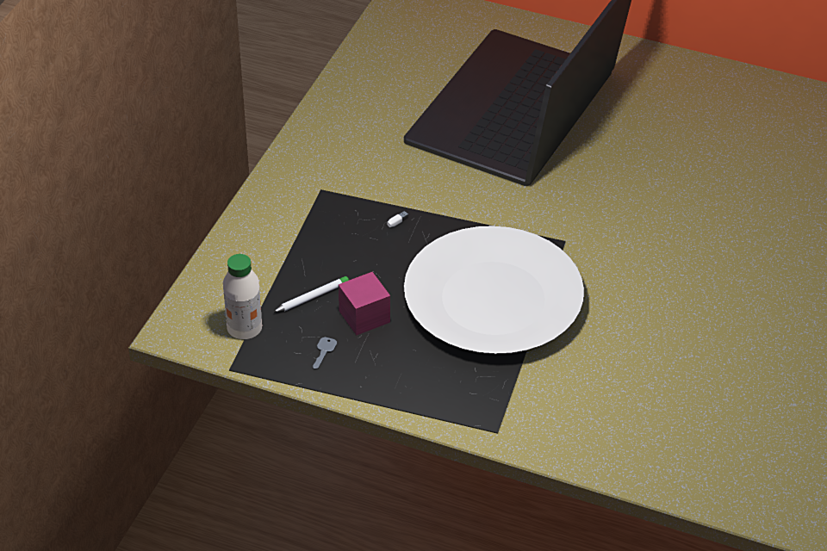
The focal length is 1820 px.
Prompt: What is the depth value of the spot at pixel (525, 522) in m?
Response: 3.37 m.

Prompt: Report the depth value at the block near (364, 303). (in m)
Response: 2.37 m.

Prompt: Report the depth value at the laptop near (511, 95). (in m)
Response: 2.74 m.

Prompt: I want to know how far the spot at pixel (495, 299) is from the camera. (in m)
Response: 2.44 m.

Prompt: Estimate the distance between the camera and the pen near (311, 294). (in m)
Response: 2.44 m.

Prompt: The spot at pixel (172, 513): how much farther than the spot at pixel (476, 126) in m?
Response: 0.69 m.

